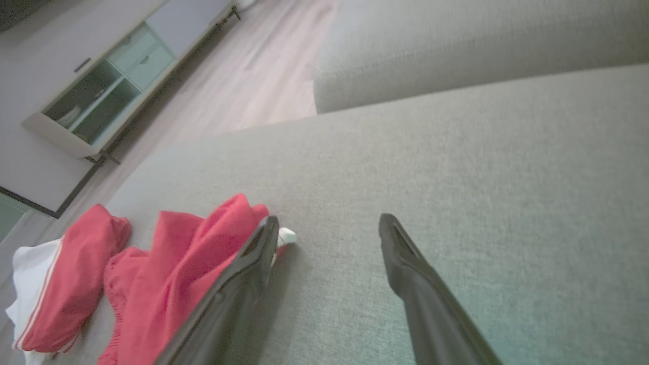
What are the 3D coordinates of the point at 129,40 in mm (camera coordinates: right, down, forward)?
(-1392, -1157, 1715)

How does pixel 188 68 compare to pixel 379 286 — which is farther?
pixel 188 68

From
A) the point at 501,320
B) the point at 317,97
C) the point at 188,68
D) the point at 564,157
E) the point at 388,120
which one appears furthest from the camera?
the point at 188,68

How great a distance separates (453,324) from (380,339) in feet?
0.32

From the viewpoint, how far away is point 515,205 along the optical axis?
155 mm

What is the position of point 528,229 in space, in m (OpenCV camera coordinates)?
(0.120, 0.016, 0.144)

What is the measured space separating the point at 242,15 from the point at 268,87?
2.03 m

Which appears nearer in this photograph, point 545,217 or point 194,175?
point 545,217

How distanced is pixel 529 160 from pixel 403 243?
14.3 cm

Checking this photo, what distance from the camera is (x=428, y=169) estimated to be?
19.7 centimetres

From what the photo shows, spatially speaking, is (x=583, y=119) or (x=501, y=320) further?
(x=583, y=119)

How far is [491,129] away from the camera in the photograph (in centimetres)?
19.7

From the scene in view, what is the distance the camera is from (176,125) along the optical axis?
163.5 cm

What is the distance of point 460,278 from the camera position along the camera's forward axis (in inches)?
5.69

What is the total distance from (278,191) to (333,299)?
12.8 centimetres

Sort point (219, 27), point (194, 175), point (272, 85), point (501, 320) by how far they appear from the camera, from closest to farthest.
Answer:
1. point (501, 320)
2. point (194, 175)
3. point (272, 85)
4. point (219, 27)

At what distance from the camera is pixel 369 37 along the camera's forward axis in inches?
16.94

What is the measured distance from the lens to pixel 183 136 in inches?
58.13

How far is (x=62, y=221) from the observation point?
1621 millimetres

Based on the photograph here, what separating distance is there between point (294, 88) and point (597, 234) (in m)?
1.26

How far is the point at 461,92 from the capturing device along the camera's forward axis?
247 mm

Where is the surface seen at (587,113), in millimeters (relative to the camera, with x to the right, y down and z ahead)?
(192, -65, 173)

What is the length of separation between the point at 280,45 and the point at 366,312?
6.106 ft
